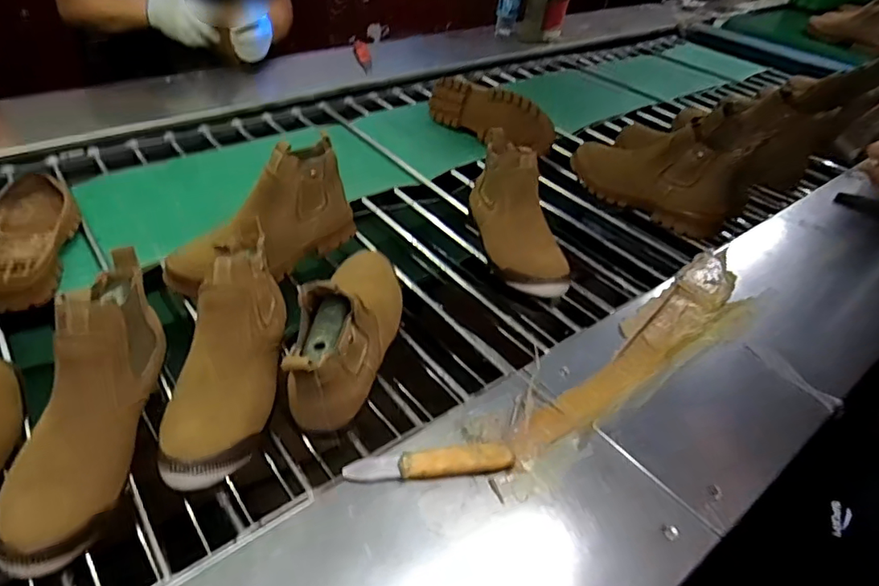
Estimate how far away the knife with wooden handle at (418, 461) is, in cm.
50.6
